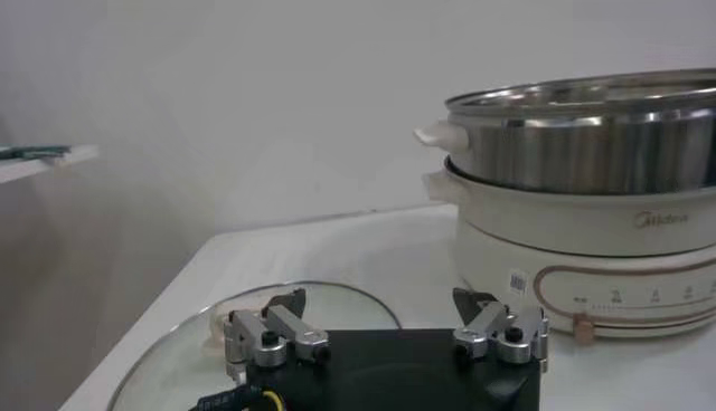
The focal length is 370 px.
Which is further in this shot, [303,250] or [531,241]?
[303,250]

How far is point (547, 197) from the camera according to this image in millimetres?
306

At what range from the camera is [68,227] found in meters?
0.706

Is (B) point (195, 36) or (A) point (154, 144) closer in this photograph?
(B) point (195, 36)

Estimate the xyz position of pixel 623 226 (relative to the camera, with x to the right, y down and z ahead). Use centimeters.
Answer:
(21.1, 1.4, 29.3)

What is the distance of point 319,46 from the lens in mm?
622

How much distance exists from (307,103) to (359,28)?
15.3 centimetres

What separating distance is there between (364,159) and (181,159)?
33.7 cm

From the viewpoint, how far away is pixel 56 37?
1.959ft

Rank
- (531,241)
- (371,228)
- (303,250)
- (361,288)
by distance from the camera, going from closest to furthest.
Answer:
(531,241)
(361,288)
(303,250)
(371,228)

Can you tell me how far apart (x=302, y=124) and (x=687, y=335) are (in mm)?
588

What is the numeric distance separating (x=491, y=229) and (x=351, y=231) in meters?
0.322

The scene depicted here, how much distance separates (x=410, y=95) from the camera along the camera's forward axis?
656mm

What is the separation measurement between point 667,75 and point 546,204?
0.934 feet

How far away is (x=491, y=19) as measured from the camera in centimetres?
61.9

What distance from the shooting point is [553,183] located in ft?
0.995

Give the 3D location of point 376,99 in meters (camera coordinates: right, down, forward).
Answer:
(0.027, -0.195, 0.657)

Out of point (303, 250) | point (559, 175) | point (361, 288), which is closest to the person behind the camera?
point (559, 175)

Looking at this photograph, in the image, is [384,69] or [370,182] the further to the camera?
[370,182]

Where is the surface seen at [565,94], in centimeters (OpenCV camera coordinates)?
(27.6, -15.5, 49.4)

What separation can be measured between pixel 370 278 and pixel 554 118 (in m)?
0.300

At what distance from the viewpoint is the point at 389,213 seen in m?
0.711

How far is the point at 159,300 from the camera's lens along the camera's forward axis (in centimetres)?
50.6
